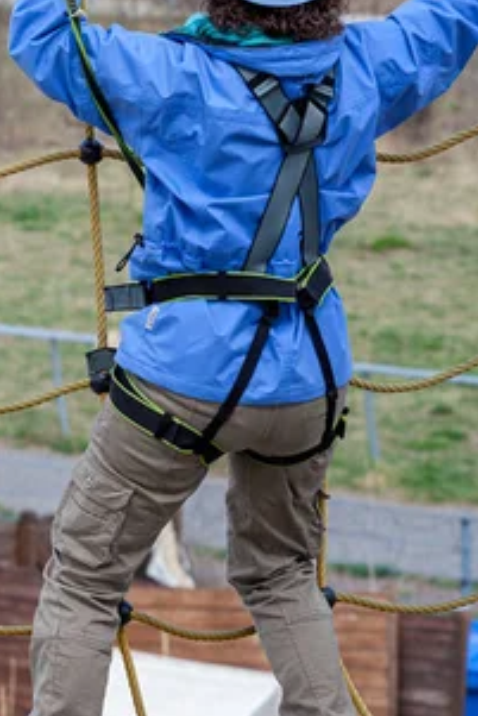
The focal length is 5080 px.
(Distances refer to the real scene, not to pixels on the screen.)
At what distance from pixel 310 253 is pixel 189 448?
33 cm

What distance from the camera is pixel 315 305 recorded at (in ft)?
23.3

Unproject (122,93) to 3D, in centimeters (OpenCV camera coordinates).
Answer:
(-16, -36, 685)

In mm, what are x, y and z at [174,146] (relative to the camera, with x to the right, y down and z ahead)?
(-88, -289, 6930)

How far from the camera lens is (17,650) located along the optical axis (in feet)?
62.3

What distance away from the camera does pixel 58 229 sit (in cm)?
3640

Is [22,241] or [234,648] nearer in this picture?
[234,648]

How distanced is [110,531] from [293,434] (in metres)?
0.31

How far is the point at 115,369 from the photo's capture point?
23.8 feet

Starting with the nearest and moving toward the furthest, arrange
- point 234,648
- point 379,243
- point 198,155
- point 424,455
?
point 198,155, point 234,648, point 424,455, point 379,243

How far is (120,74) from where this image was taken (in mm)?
6838

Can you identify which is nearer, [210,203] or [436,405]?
[210,203]

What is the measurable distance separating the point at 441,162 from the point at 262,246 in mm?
31317

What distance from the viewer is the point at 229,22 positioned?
697 centimetres

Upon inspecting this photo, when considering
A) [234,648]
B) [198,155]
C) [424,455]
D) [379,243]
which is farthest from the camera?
[379,243]

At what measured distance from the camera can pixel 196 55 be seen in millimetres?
6879

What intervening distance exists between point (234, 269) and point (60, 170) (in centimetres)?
3278

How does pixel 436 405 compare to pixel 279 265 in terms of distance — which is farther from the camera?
pixel 436 405

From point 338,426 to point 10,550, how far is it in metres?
15.2

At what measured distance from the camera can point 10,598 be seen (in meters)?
19.1

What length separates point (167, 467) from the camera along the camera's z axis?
7214mm

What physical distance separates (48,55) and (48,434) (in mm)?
21162

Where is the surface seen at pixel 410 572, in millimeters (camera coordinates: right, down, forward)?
(793, 991, 23536)
